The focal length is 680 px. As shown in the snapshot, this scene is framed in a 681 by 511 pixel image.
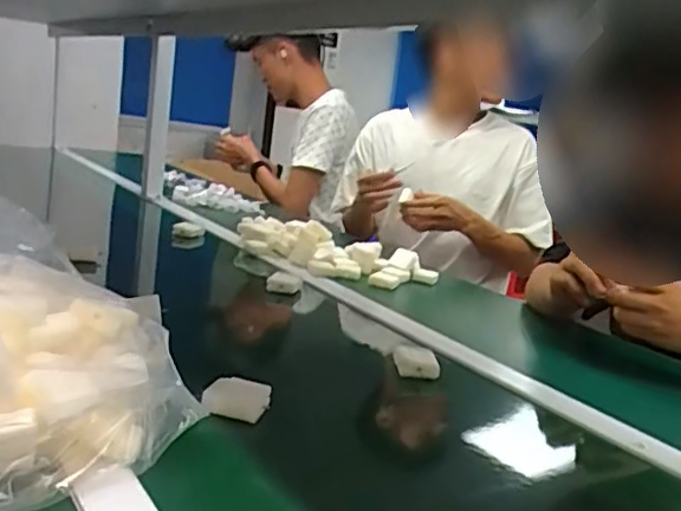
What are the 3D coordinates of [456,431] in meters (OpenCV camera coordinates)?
(0.277, 0.418, 1.630)

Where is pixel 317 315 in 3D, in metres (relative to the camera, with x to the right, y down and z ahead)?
(-0.065, 0.168, 1.924)

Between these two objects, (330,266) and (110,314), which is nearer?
(110,314)

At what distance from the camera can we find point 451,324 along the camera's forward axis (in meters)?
1.060

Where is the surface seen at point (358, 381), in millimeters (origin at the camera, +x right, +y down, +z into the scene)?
(49, 335, 1819)

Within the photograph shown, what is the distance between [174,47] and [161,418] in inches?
41.27

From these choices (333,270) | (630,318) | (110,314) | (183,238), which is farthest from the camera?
(183,238)

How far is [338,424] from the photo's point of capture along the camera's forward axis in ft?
5.873

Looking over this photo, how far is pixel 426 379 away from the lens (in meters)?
0.695

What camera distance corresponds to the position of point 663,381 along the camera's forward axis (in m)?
0.871

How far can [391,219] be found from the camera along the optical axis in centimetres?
138.5

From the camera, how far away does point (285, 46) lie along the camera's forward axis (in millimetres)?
1626

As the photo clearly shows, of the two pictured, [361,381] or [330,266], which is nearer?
[330,266]

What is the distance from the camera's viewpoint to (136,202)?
1.562 m

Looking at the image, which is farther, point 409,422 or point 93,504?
point 409,422

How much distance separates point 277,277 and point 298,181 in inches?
30.72

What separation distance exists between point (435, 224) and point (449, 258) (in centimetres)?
10.8

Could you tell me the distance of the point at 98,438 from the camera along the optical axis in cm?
44.3

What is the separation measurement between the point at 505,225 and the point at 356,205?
1.025 feet

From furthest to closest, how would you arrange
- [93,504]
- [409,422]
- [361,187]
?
1. [409,422]
2. [361,187]
3. [93,504]

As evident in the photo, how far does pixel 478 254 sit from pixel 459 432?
0.471m

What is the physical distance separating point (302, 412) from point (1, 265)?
1384mm

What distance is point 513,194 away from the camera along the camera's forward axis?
1.390 metres
